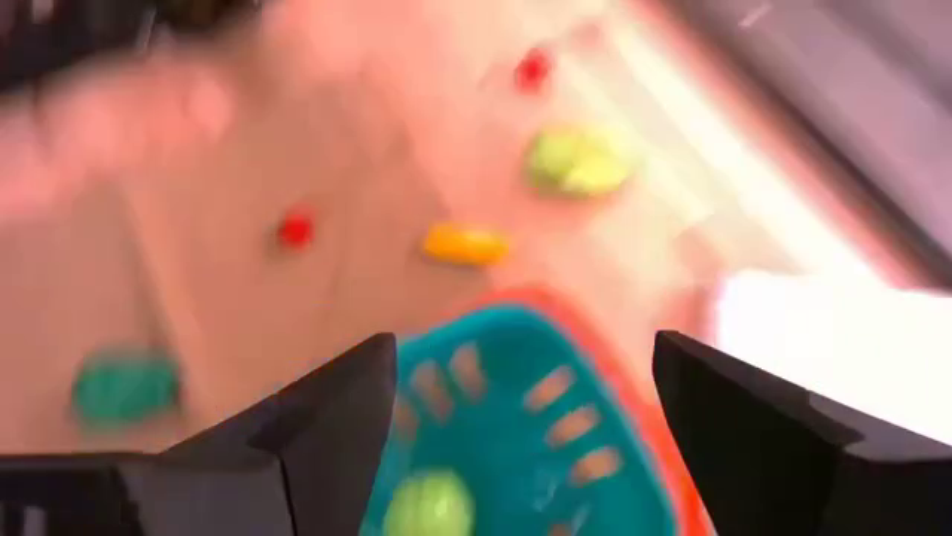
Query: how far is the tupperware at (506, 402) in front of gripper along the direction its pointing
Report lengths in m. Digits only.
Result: 0.181
